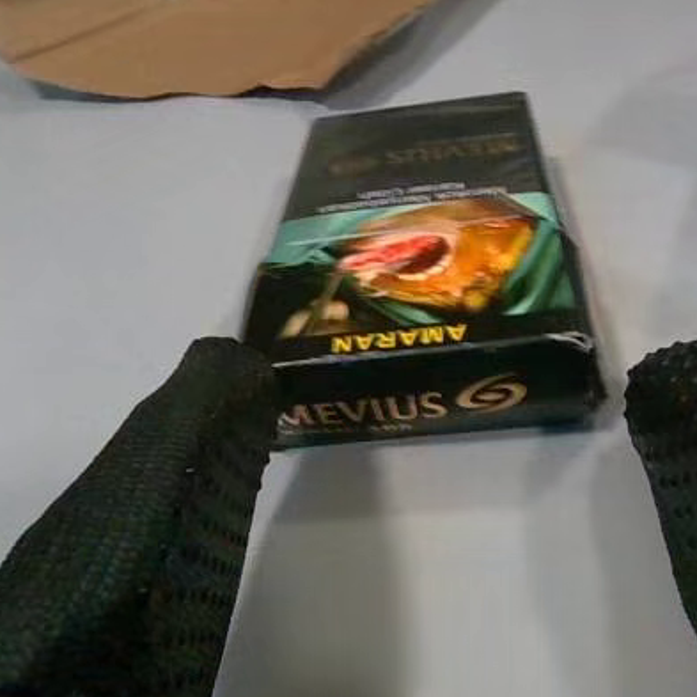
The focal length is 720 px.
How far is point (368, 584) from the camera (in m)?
0.104
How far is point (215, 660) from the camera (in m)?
0.075
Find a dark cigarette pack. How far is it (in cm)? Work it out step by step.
Position in the image: (419, 305)
Endpoints: (250, 295), (575, 251)
Size in the image = √((575 − 250)² + (295 − 251)²) = 328 px
Real size ≈ 5.8 cm
Depth = focal length × real size ÷ size in the image = 720 × 5.8 ÷ 328 = 12.7 cm
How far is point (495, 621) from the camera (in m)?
0.096
